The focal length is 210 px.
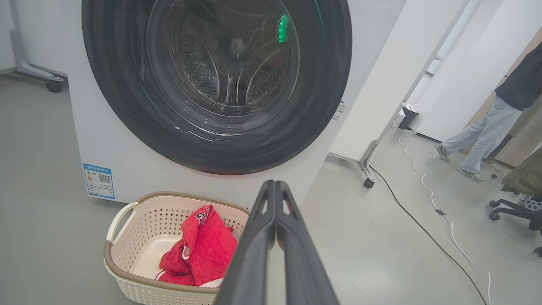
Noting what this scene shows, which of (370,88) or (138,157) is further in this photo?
(370,88)

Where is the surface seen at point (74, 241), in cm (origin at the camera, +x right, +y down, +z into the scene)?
(-41.9, 18.9, 42.3)

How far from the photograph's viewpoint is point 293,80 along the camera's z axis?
422mm

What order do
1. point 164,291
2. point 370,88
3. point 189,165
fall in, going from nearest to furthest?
1. point 164,291
2. point 189,165
3. point 370,88

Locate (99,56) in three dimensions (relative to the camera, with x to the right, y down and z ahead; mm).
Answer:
(-285, -161, 347)

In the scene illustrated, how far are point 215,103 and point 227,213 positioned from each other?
0.846 feet

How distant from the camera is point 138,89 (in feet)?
1.29

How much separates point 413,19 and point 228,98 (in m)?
0.89

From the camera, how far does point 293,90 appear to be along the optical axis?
0.43m

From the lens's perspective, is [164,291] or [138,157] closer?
[164,291]

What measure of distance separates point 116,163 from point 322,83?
50.2cm

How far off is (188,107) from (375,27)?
40.0 cm

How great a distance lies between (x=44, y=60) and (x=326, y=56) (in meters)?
1.05

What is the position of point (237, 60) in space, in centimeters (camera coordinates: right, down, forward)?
(-6.6, -18.6, 43.1)

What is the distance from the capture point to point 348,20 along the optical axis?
0.35 m

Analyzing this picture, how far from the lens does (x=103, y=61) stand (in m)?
0.35

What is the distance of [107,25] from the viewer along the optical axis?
339 mm

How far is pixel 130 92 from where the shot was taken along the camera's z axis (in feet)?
1.27

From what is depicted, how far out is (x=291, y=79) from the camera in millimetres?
422

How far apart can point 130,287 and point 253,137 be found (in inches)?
13.53

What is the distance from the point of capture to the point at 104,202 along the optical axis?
20.74 inches

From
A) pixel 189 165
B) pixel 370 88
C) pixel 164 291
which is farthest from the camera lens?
pixel 370 88

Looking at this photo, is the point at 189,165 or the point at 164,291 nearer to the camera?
the point at 164,291
